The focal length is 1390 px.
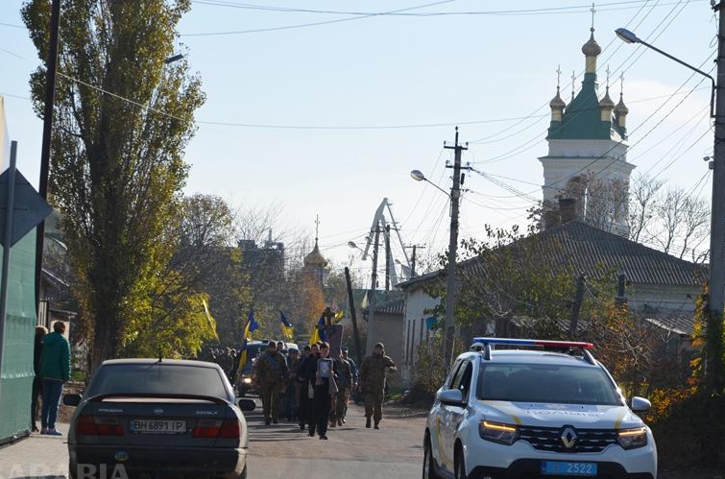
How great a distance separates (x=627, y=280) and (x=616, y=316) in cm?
2443

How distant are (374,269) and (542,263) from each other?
32315 mm

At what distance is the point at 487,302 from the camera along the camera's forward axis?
46.3 m

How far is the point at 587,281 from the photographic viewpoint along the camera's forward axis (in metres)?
46.6

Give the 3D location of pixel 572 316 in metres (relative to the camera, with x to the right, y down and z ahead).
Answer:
(5.63, 2.06, 37.00)

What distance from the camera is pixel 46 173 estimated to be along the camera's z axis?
26.4 meters

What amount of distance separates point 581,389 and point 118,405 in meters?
4.62

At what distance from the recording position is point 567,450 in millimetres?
12795

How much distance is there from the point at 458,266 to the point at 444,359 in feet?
16.6

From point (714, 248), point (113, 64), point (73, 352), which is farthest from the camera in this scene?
point (73, 352)

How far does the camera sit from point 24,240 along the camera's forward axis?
63.5 feet

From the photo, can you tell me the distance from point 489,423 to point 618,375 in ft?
52.0

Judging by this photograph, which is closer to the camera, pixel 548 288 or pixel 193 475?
pixel 193 475

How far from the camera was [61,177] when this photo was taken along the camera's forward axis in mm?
37236

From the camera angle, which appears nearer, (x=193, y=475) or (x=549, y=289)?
(x=193, y=475)

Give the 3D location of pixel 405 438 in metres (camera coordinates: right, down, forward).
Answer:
(0.88, 4.03, 28.15)

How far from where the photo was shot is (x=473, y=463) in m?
12.8

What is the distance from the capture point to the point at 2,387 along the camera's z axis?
59.0 ft

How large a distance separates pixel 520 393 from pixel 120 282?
24.5 metres

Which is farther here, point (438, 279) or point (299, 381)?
point (438, 279)

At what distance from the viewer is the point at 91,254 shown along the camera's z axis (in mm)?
37396

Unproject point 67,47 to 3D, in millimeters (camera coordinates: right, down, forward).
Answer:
(-7754, -5054, 36798)

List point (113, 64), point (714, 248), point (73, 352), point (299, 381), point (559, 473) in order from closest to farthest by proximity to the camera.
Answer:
point (559, 473)
point (714, 248)
point (299, 381)
point (113, 64)
point (73, 352)
